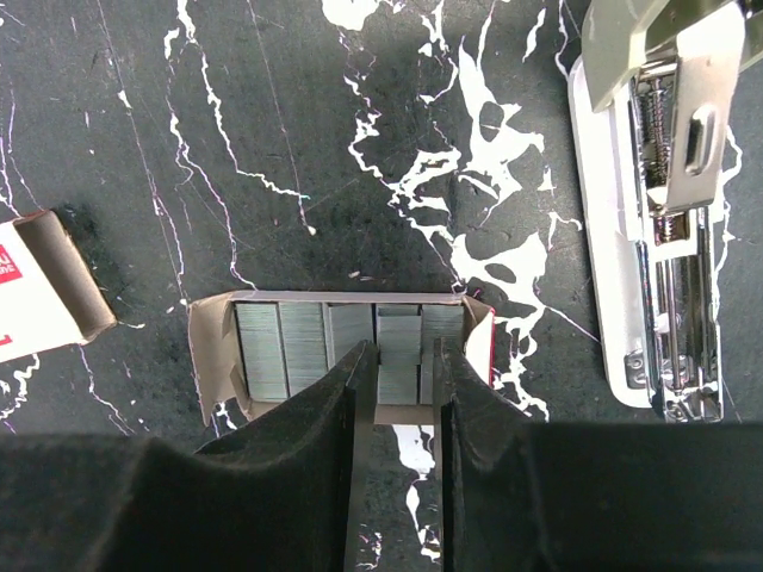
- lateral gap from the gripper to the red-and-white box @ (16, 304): Left: 107 millimeters
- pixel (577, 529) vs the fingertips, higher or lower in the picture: Lower
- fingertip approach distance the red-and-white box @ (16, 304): 8 millimeters
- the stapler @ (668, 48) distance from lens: 85 millimeters
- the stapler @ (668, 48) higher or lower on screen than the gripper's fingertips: Higher
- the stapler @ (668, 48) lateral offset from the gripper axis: Right: 47 millimeters
